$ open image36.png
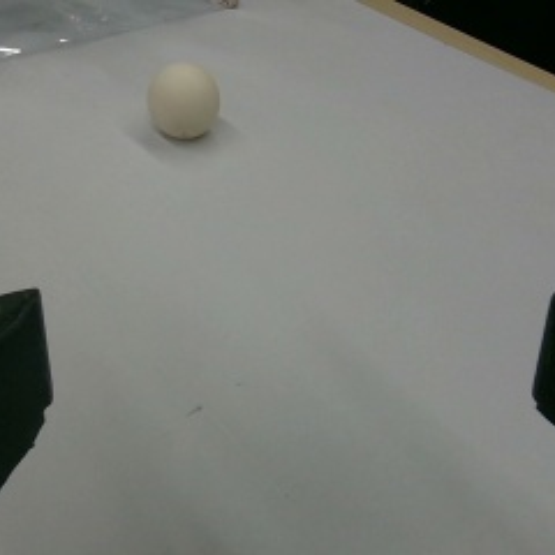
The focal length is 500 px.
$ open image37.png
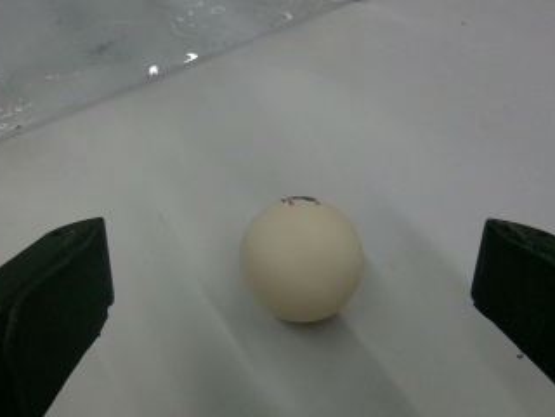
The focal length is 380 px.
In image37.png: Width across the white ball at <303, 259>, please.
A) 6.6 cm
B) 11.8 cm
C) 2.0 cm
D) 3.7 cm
D)
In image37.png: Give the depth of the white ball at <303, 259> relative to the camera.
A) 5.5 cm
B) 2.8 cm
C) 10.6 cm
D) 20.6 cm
C)
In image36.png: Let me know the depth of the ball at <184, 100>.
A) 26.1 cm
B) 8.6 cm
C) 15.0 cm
A)
